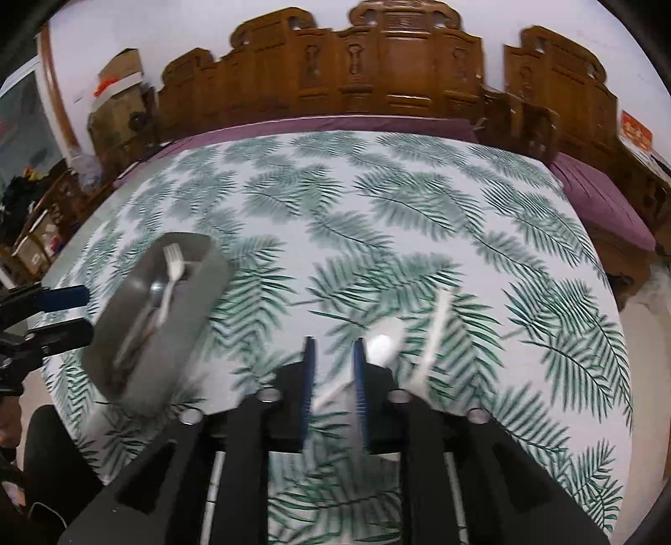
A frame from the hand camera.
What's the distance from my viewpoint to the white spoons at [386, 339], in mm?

It's 199 mm away.

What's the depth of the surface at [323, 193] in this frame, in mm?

About 382 mm.

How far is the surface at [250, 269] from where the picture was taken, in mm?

297 mm from the camera.

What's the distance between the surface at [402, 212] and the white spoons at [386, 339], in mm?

Somewhere around 199 mm.

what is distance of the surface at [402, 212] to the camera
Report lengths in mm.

Roughly 332 mm from the viewpoint.

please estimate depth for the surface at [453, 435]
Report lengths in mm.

Around 63 mm.

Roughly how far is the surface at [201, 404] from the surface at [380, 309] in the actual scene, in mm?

I get 194 mm.

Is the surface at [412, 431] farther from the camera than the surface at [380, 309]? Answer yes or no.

No.

